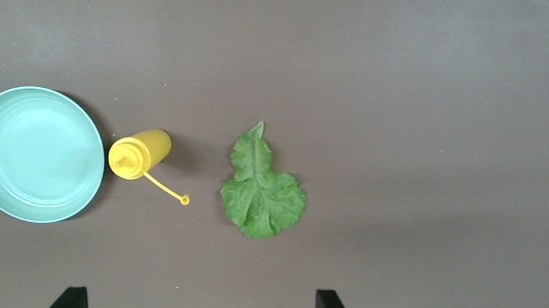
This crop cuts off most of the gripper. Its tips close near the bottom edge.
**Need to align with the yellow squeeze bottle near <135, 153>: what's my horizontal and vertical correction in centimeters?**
8.9 centimeters left and 3.4 centimeters up in the end effector's frame.

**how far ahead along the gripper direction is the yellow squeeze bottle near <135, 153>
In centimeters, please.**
Approximately 26.1 centimeters.

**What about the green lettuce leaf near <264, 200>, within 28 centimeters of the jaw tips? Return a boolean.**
false

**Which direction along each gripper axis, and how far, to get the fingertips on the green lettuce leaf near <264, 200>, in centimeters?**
The fingertips will meet the green lettuce leaf near <264, 200> after a gripper-frame move of 6.4 centimeters right, 4.9 centimeters down and 39.8 centimeters forward.

